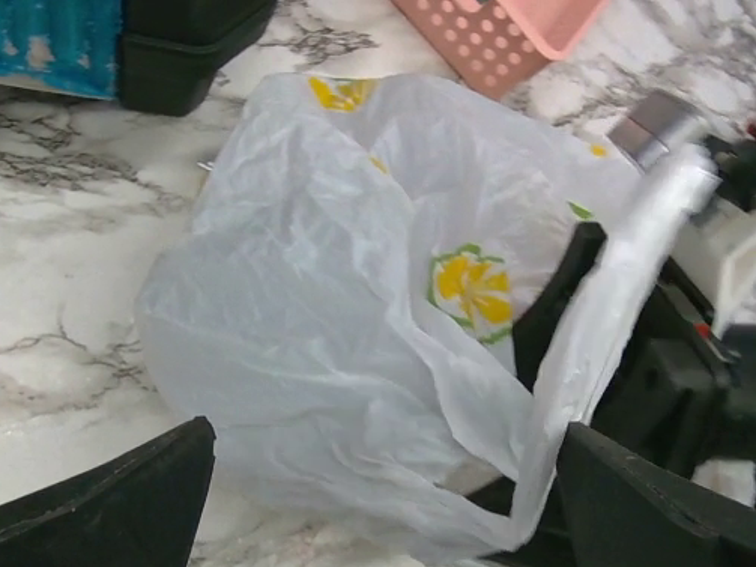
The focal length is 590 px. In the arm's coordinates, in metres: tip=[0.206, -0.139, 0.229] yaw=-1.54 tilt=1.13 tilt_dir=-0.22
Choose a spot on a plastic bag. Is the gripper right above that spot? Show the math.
Plastic bag: at (352, 217)
Going straight down, the gripper lands at: (282, 452)
Error right in the image ≈ 0.017 m
Error up in the image ≈ 0.092 m
Image right, in the arm's axes = (cos(yaw), sin(yaw)) = (cos(-1.54), sin(-1.54)) = (0.031, -1.000)
Image up, in the arm's axes = (-sin(yaw), cos(yaw)) = (1.000, 0.031)
Move = error right × image right + error up × image up = 0.017 × (0.031, -1.000) + 0.092 × (1.000, 0.031) = (0.093, -0.014) m
Target = tip + move = (0.206, -0.139) + (0.093, -0.014) = (0.299, -0.153) m
Length of the move = √(0.093² + (-0.014)²) = 0.094 m
Lined up (within 0.02 m)? 0.094 ≥ 0.02, so no
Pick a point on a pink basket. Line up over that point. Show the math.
Pink basket: at (496, 41)
Going straight down, the gripper lands at: (282, 452)
Error right in the image ≈ 0.160 m
Error up in the image ≈ 0.296 m
Image right, in the arm's axes = (cos(yaw), sin(yaw)) = (cos(-1.54), sin(-1.54)) = (0.031, -1.000)
Image up, in the arm's axes = (-sin(yaw), cos(yaw)) = (1.000, 0.031)
Move = error right × image right + error up × image up = 0.160 × (0.031, -1.000) + 0.296 × (1.000, 0.031) = (0.301, -0.151) m
Target = tip + move = (0.206, -0.139) + (0.301, -0.151) = (0.507, -0.290) m
Length of the move = √(0.301² + (-0.151)²) = 0.337 m
Lined up already (within 0.02 m)? 0.337 ≥ 0.02, so no
